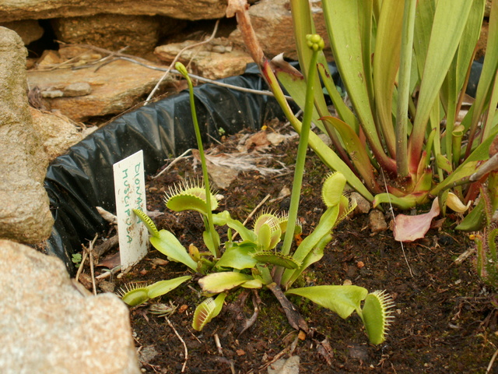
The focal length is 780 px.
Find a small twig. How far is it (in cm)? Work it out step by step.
Position in the image: (205, 79)
Endpoints: (114, 59), (292, 100)
Size in the image = √((292 − 114)² + (100 − 59)²) = 183 px
True size ≈ 22.1 cm
Depth = focal length × true size / size in the image = 780 × 22.1 / 183 = 94.2 cm
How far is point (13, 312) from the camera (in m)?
0.513
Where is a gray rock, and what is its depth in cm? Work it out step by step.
Position in the image: (104, 88)
Endpoints: (31, 86), (171, 80)
Size in the image = √((171 − 31)² + (86 − 80)²) = 140 px
True size ≈ 18.0 cm
Depth = focal length × true size / size in the image = 780 × 18.0 / 140 = 100.3 cm
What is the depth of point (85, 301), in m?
0.521
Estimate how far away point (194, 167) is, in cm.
88.6
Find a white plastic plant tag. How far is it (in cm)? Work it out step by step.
Position in the image: (125, 206)
Endpoints: (130, 157), (130, 266)
Size in the image = 266 − 157 = 109 px
True size ≈ 10.0 cm
Depth = focal length × true size / size in the image = 780 × 10.0 / 109 = 71.6 cm
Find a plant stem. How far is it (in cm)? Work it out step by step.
Position in the image: (299, 161)
Endpoints: (278, 283), (316, 49)
Size in the image = √((316 − 278)² + (283 − 49)²) = 237 px
True size ≈ 17.9 cm
Depth = focal length × true size / size in the image = 780 × 17.9 / 237 = 58.9 cm
